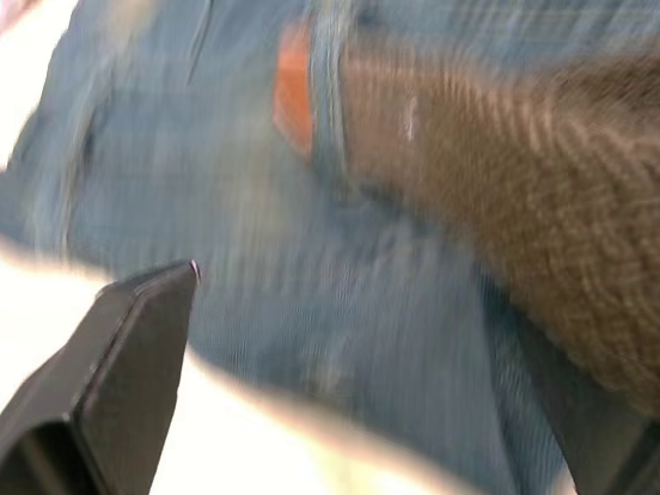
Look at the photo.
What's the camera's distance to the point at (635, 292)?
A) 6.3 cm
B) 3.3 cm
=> A) 6.3 cm
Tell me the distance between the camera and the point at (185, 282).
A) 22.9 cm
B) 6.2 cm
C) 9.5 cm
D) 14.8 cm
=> C) 9.5 cm
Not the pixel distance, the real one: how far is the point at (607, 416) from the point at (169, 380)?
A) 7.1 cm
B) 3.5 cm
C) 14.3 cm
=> A) 7.1 cm
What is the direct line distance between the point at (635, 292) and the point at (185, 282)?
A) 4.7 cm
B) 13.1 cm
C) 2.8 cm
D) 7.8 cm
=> D) 7.8 cm
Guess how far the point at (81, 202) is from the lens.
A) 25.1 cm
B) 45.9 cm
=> A) 25.1 cm
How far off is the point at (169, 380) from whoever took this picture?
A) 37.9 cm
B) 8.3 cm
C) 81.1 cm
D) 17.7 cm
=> B) 8.3 cm
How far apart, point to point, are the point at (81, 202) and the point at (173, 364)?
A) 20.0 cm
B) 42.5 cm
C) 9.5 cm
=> A) 20.0 cm
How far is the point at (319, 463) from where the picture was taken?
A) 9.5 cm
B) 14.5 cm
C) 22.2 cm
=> B) 14.5 cm
